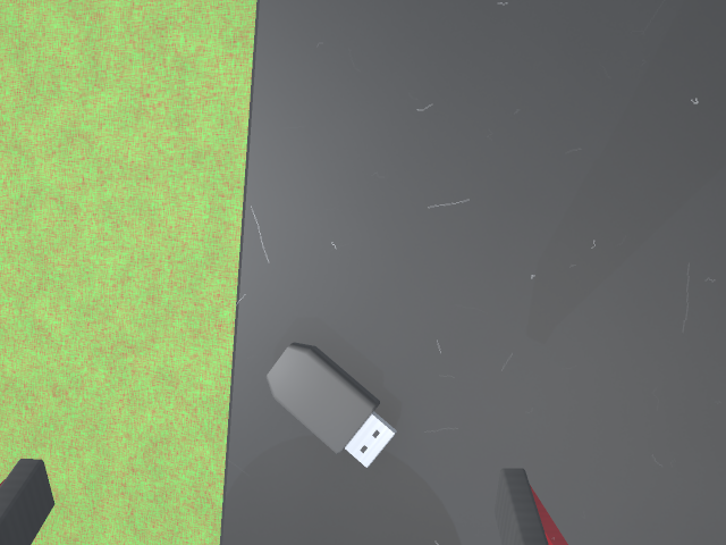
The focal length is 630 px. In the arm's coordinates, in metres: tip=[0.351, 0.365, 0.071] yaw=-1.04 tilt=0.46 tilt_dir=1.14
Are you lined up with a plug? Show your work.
Plug: pixel (329, 402)
Spot straight below the gripper: (327, 434)
Gap right in the image ≈ 0.000 m
Gap up in the image ≈ 0.010 m
Image right, in the arm's axes = (cos(yaw), sin(yaw)) = (cos(-1.04), sin(-1.04)) = (0.506, -0.862)
Image up, in the arm's axes = (-sin(yaw), cos(yaw)) = (0.862, 0.506)
Move = gap right × image right + gap up × image up = 0.000 × (0.506, -0.862) + 0.010 × (0.862, 0.506) = (0.009, 0.005) m
Target = tip + move = (0.351, 0.365) + (0.009, 0.005) = (0.360, 0.370) m
Length of the move = √(0.009² + 0.005²) = 0.010 m
Lined up (within 0.02 m)? 0.010 < 0.02, so yes
